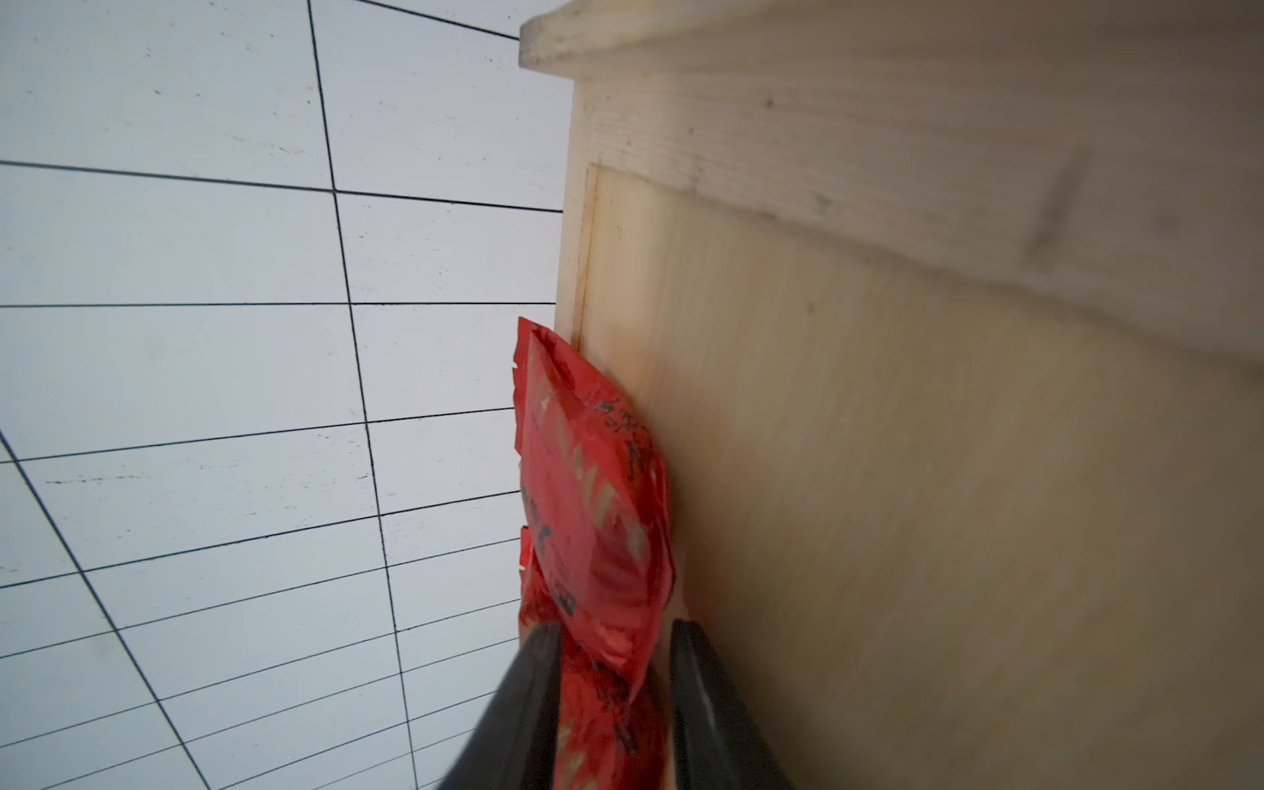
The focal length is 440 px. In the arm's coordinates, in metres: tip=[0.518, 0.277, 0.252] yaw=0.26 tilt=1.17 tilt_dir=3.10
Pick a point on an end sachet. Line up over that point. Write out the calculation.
End sachet: at (588, 478)
Going straight down, the gripper lands at: (617, 647)
Gap right in the picture: about -0.008 m
Gap up in the picture: about 0.033 m
Picture right, in the arm's axes = (cos(yaw), sin(yaw)) = (cos(0.26), sin(0.26)) = (0.966, 0.257)
Picture up, in the arm's axes = (-sin(yaw), cos(yaw)) = (-0.257, 0.966)
Move = gap right * picture right + gap up * picture up = -0.008 * (0.966, 0.257) + 0.033 * (-0.257, 0.966) = (-0.016, 0.030) m
Target = tip + move = (0.518, 0.277) + (-0.016, 0.030) = (0.502, 0.307) m
Length of the move = sqrt((-0.016)^2 + 0.030^2) = 0.034 m
Lined up before moving (within 0.02 m)? 0.034 >= 0.02, so no
